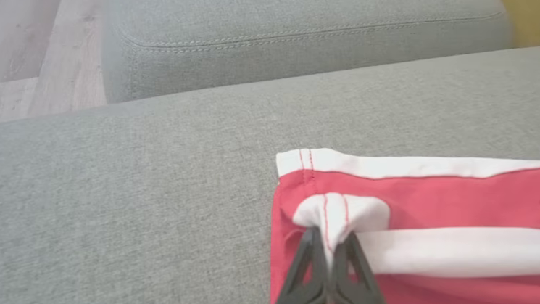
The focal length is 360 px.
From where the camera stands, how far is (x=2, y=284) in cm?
15.5

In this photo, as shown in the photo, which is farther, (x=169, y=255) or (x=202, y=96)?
(x=202, y=96)

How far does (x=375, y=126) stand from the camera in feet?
0.719

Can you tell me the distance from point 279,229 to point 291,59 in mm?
302

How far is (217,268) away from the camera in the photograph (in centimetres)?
14.9

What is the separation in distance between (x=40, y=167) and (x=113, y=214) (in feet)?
0.217

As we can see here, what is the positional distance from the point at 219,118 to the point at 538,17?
0.534m

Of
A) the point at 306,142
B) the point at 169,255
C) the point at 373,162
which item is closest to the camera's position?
the point at 169,255

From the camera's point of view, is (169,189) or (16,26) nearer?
(169,189)

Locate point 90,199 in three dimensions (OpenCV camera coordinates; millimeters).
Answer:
(-88, 24, 189)

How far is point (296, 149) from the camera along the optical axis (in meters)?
0.200

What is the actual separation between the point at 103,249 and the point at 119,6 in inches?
15.13

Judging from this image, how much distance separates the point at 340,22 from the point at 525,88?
23.6 centimetres

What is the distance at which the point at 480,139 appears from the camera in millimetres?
200

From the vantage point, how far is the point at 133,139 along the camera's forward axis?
0.230 meters

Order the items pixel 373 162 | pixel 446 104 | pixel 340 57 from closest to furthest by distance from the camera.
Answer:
pixel 373 162
pixel 446 104
pixel 340 57

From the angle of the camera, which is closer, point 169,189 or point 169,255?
point 169,255

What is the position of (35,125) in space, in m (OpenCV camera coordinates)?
(-0.148, -0.015, 0.253)

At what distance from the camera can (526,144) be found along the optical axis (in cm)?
19.4

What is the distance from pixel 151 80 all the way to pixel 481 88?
323 millimetres

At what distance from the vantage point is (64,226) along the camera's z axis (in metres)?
0.177

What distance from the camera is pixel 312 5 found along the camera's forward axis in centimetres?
43.9

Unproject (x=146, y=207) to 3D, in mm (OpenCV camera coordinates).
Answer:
(-59, 28, 180)
